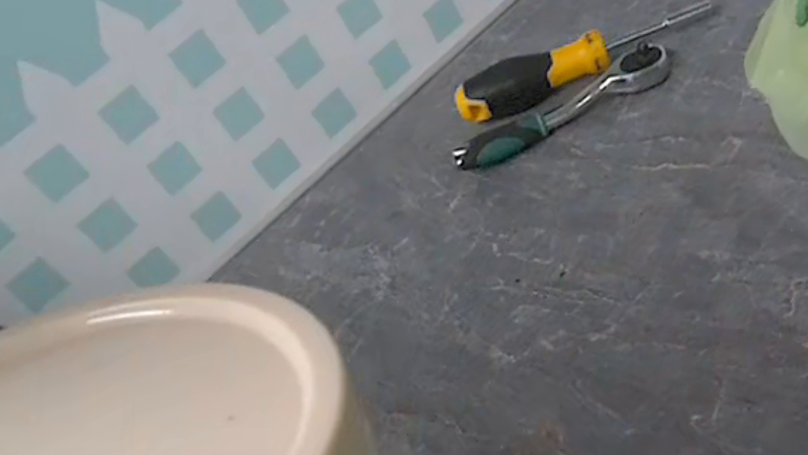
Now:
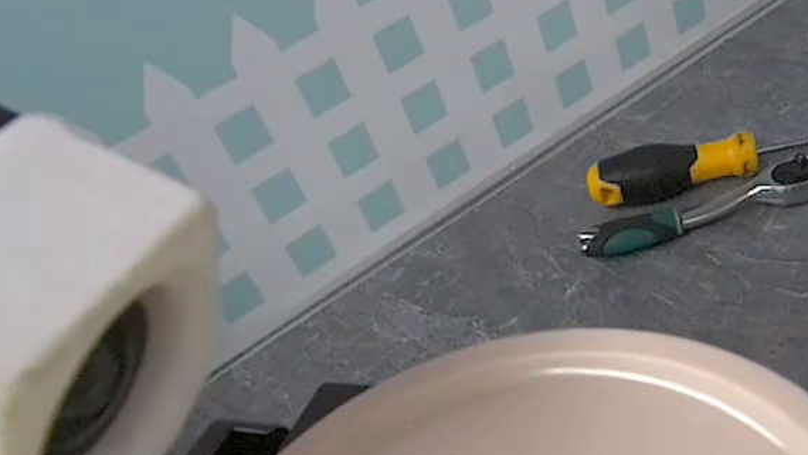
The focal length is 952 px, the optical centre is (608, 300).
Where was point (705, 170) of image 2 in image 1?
[561, 73]
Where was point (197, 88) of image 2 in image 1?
[74, 77]
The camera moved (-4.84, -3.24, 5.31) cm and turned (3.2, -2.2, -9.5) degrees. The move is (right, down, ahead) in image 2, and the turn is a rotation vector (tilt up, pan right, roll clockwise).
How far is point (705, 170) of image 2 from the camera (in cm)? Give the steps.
In image 1: (561, 73)
Lens distortion: small, but non-square pixels can throw off triangulation
Depth by eye ≈ 59.8 cm
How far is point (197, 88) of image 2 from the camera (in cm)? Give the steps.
In image 1: (74, 77)
Lens distortion: small, but non-square pixels can throw off triangulation
Depth by eye ≈ 60.8 cm
